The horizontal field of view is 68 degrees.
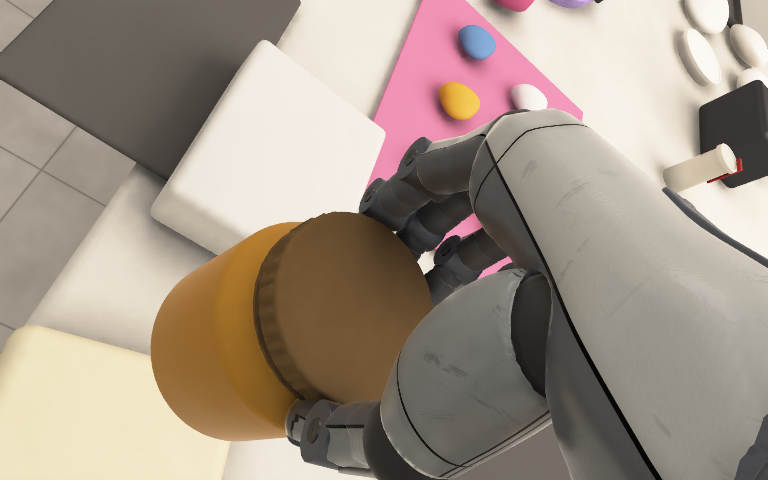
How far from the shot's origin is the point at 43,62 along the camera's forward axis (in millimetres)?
480

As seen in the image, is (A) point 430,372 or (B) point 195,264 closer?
(A) point 430,372

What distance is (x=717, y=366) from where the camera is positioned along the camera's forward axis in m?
0.069

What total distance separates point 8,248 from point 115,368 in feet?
2.812

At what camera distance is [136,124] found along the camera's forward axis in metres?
0.512

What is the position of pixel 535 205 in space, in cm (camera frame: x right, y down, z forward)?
(2.9, -0.7, 10.8)

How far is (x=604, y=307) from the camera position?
83 millimetres

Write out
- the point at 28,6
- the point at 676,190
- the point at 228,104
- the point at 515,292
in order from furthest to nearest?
the point at 28,6
the point at 676,190
the point at 228,104
the point at 515,292

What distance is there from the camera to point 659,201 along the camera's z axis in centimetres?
10.0

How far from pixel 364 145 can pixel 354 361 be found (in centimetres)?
43.5

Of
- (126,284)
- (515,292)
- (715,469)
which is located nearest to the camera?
(715,469)

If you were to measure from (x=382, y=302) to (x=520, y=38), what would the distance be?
89.9cm

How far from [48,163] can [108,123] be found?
812mm

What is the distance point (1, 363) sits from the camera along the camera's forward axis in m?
0.373

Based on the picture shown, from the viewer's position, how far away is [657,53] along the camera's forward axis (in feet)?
4.335

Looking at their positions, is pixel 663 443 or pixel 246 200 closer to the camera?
pixel 663 443

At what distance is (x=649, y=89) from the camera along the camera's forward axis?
1231 mm

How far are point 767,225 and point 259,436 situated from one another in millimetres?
1547

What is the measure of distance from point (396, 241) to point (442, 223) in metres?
0.018

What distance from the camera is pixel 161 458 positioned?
406mm

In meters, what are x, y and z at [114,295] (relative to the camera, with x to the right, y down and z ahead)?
(-0.220, 0.045, 0.468)

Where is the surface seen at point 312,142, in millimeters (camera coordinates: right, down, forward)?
(-68, -93, 549)

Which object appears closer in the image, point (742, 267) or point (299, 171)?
point (742, 267)
